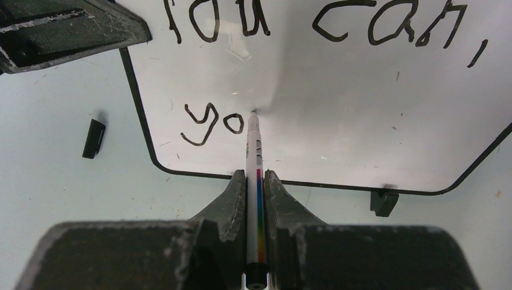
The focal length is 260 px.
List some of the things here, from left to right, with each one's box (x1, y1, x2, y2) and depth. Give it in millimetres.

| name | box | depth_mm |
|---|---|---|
| black plastic clip | [82, 119, 106, 159] | 274 |
| whiteboard | [118, 0, 512, 195] | 186 |
| black plastic clip | [370, 188, 398, 218] | 250 |

